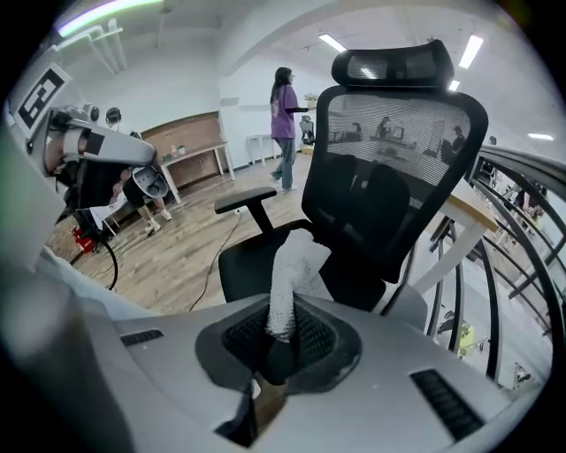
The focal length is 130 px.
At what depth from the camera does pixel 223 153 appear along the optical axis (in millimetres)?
2668

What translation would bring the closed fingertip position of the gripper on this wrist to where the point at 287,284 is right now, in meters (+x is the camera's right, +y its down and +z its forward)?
(0.010, -0.009, -0.005)

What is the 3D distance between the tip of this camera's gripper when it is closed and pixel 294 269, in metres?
0.024

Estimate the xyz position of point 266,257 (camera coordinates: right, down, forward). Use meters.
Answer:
(-0.066, 0.107, 0.486)

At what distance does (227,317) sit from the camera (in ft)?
0.208

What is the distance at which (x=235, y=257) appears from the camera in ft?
1.601

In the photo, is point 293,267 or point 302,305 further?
point 293,267

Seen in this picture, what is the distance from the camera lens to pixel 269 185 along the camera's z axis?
6.929ft

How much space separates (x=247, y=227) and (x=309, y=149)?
12.435 ft

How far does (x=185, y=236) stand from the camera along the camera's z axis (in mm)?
1299

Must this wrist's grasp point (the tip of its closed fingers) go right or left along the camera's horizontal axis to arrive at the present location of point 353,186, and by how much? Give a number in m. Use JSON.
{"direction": "right", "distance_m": 0.218}

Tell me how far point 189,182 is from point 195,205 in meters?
1.172

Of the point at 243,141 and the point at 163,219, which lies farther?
the point at 243,141

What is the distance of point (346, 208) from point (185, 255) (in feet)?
4.517

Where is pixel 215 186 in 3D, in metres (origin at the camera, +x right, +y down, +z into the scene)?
(-1.325, -0.804, 2.333)

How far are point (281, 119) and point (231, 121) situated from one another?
173.6cm

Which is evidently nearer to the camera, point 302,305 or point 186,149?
point 302,305

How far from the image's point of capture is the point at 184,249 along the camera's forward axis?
3.802ft

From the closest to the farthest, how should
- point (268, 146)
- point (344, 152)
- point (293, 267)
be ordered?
1. point (293, 267)
2. point (344, 152)
3. point (268, 146)

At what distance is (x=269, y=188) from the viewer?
52.7 centimetres

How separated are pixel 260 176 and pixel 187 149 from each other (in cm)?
166.1

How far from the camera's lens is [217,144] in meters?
2.055

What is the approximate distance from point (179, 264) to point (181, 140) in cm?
254.8

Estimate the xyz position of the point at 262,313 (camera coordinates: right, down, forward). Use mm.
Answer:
(-16, 59, 83)

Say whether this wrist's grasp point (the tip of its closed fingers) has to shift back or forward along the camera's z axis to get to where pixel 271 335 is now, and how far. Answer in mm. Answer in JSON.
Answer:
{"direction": "back", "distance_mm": 23}

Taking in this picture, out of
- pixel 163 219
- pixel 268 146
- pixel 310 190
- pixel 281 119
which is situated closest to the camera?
pixel 310 190

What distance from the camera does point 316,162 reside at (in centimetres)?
47.1
